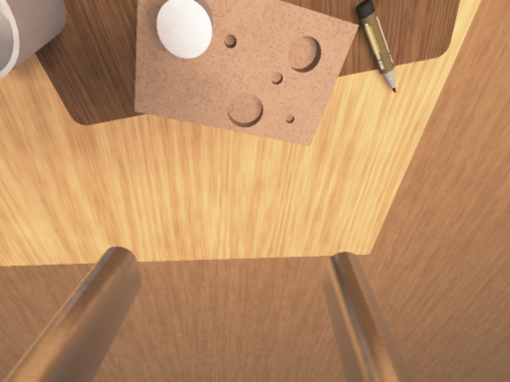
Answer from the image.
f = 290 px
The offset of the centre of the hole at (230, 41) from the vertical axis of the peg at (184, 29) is 3.6 centimeters.
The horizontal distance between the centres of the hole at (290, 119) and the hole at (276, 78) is 4.5 centimeters.
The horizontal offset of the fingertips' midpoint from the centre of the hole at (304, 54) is 8.3 centimeters.
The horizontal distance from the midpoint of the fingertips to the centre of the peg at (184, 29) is 6.3 centimeters.
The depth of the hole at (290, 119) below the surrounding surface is 0.7 centimeters.
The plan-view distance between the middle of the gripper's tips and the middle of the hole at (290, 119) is 7.7 centimeters.
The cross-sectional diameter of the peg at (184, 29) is 3.6 centimeters.
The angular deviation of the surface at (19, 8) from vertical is 7°.
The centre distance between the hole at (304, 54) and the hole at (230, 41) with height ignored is 6.9 centimeters.
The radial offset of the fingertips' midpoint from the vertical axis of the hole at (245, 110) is 3.2 centimeters.
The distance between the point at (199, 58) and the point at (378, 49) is 17.0 centimeters.
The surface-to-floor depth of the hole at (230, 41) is 1.7 centimeters.
